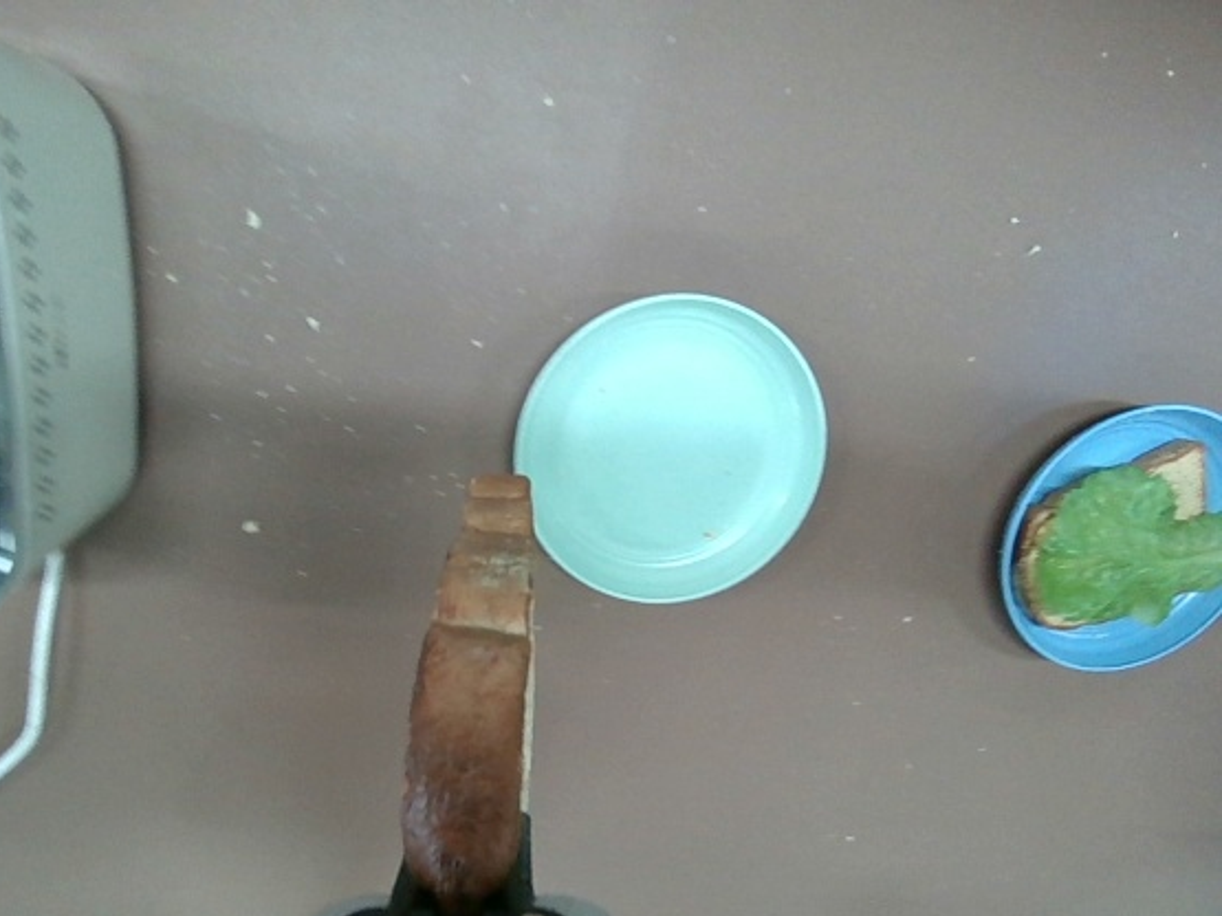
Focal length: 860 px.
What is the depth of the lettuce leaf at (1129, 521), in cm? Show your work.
True size ≈ 10.8 cm
Edge pixels: (1129, 465), (1129, 615)
Apparent size = 615 − 465 = 150 px
Depth = focal length × true size / apparent size = 860 × 10.8 / 150 = 61.9 cm
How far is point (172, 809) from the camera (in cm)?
60.2
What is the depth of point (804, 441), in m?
0.552
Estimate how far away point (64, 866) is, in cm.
60.6
